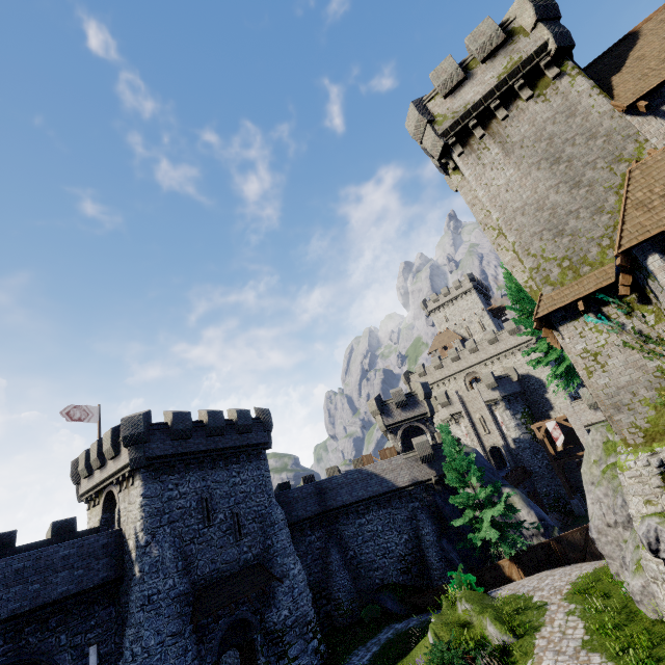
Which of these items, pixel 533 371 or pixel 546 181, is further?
pixel 533 371

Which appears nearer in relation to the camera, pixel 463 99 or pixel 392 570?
pixel 463 99

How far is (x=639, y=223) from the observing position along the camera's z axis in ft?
33.7

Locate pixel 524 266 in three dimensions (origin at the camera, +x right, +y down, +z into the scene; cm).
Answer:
(875, -301, 1517)

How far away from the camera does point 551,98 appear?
50.4ft

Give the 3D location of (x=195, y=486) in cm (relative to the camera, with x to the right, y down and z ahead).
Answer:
(-919, 1038, 2238)

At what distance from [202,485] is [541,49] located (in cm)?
3093

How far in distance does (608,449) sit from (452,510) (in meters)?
14.0

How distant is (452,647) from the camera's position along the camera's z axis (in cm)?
1263

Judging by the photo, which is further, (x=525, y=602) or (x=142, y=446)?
(x=142, y=446)

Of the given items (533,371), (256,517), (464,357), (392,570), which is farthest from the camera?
(464,357)

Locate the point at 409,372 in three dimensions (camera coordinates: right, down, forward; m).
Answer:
(13.57, 7.01, 58.28)

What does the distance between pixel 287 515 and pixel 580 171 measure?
98.7 feet

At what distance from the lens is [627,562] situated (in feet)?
43.0

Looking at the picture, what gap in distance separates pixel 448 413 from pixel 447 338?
20.7 m

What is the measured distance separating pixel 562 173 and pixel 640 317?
22.9 feet

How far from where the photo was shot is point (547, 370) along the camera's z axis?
145ft

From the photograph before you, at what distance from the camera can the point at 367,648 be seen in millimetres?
21109

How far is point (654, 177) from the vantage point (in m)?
11.0

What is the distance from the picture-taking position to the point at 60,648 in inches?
669

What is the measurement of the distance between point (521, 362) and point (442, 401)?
1211 cm

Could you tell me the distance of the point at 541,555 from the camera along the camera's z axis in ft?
71.0

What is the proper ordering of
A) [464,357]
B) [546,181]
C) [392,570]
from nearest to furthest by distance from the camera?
[546,181], [392,570], [464,357]
